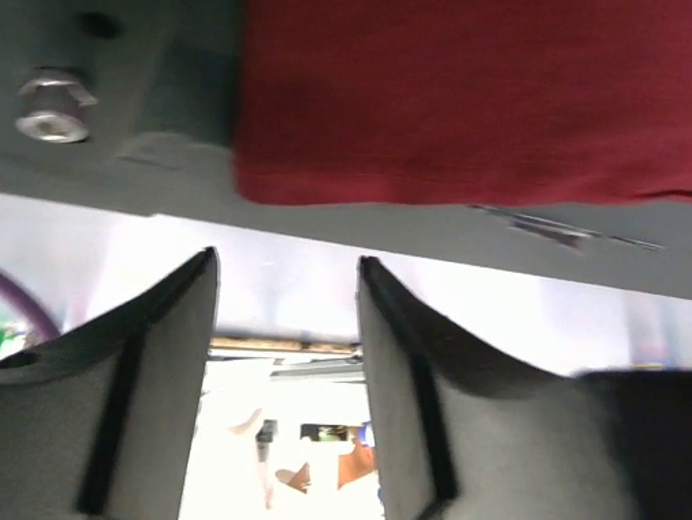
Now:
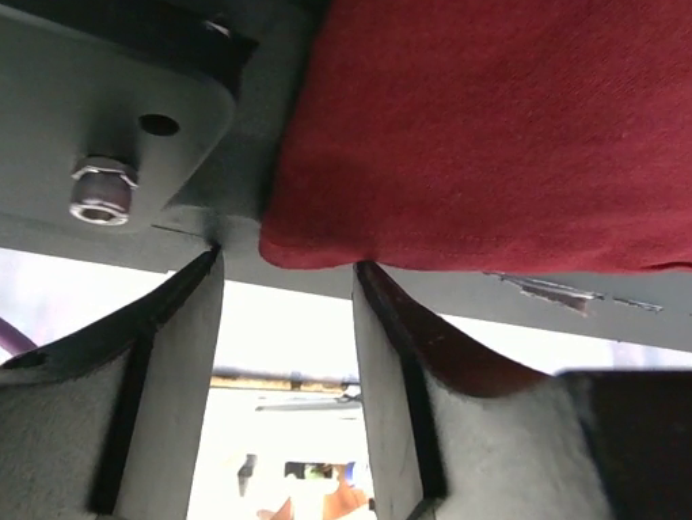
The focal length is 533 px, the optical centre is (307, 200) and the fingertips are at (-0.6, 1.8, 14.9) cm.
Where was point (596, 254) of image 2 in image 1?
[582, 182]
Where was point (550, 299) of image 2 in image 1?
[543, 236]
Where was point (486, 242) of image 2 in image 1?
[466, 170]
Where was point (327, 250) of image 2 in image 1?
[303, 180]
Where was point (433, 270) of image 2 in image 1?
[414, 205]
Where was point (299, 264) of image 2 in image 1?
[277, 197]
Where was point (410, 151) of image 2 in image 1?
[373, 61]
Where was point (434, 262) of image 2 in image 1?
[415, 195]
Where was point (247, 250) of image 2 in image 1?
[225, 186]
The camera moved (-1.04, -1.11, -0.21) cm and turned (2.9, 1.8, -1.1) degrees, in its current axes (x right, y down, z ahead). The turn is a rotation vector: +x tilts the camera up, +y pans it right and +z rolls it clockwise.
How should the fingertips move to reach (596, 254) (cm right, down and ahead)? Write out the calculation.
Match in image 1: (582, 182)
Lens distortion: small
With the camera's turn undone = (582, 182) rotated by (-2.9, -1.8, 1.1) degrees = (561, 214)
Disparity in y = 214 − 254 = -40 px
Pixels from centre = 214 − 200 = 14 px
Depth = (focal length × move down − pixels from centre × move ahead) / disparity = (533 × (-1.11) − 14 × (-0.21)) / (-40) = (-591.63 − (-2.94)) / (-40) = -588.69 / (-40) = 14.7 cm
Right of the camera = (x − centre x) × depth / focal length = (596 − 307) × 14.7 / 533 = 8.0 cm
Down from the camera = (y − centre y) × depth / focal length = (254 − 200) × 14.7 / 533 = 1.5 cm
Offset = (right, down, depth) − fingertips = (8.0, 1.5, 14.7) − (-0.6, 1.8, 14.9) = (8.6, -0.3, -0.2) cm
Is that point where the fingertips would close? no
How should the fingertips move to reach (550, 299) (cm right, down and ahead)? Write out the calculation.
Match in image 1: (543, 236)
Lens distortion: small
With the camera's turn undone = (543, 236) rotated by (-2.9, -1.8, 1.1) degrees = (523, 267)
Disparity in y = 267 − 299 = -32 px
Pixels from centre = 267 − 200 = 67 px
Depth = (focal length × move down − pixels from centre × move ahead) / disparity = (533 × (-1.11) − 67 × (-0.21)) / (-32) = (-591.63 − (-14.07)) / (-32) = -577.56 / (-32) = 18.0 cm
Right of the camera = (x − centre x) × depth / focal length = (550 − 307) × 18.0 / 533 = 8.2 cm
Down from the camera = (y − centre y) × depth / focal length = (299 − 200) × 18.0 / 533 = 3.3 cm
Offset = (right, down, depth) − fingertips = (8.2, 3.3, 18.0) − (-0.6, 1.8, 14.9) = (8.8, 1.5, 3.1) cm
Is that point where the fingertips would close? no
